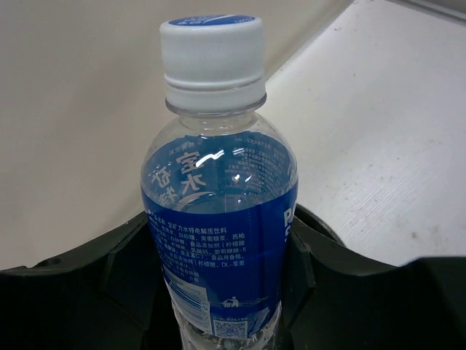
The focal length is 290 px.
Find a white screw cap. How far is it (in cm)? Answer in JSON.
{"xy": [211, 44], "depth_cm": 8.0}
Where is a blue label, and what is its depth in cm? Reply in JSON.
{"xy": [218, 219], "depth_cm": 8.4}
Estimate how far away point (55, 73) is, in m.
0.406
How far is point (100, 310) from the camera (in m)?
0.071
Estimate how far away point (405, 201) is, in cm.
48.4
